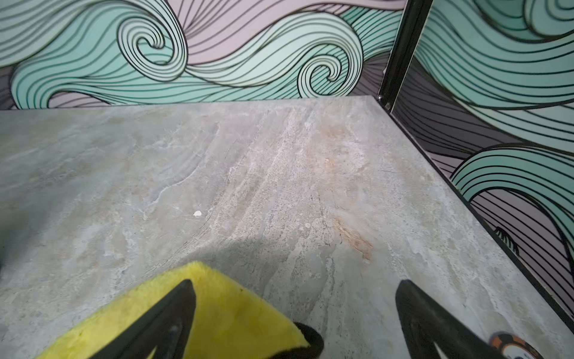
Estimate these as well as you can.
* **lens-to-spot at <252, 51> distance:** 40.5 cm
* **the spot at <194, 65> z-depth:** 40.6 cm
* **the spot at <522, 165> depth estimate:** 23.4 cm
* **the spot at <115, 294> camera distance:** 16.5 cm
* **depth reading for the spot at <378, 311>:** 16.7 cm
